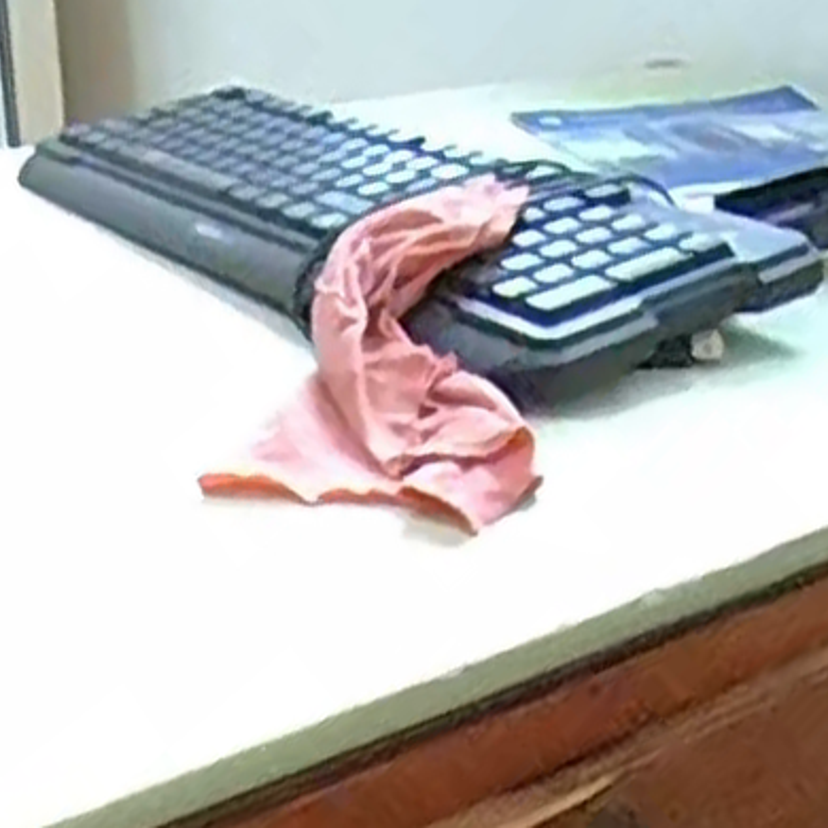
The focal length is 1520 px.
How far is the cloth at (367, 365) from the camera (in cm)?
54.8
